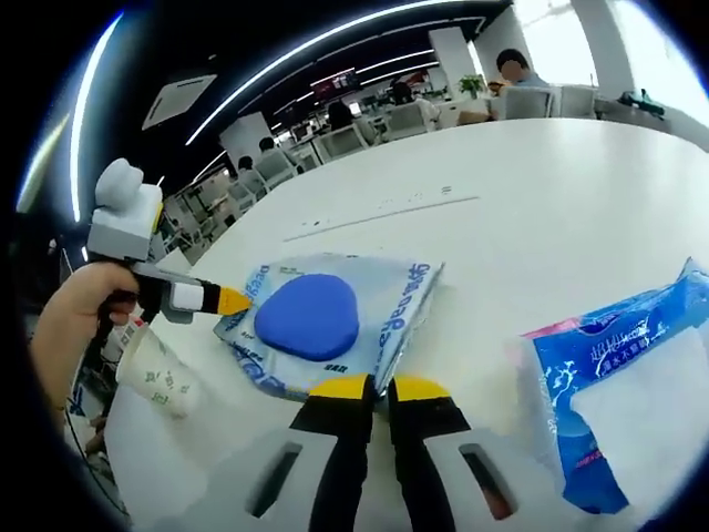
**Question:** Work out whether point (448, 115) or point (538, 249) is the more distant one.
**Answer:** point (448, 115)

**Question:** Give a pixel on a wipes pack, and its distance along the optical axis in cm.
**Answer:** (332, 321), 16.0 cm

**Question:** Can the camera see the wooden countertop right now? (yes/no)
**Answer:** no

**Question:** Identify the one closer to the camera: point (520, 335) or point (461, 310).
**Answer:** point (520, 335)

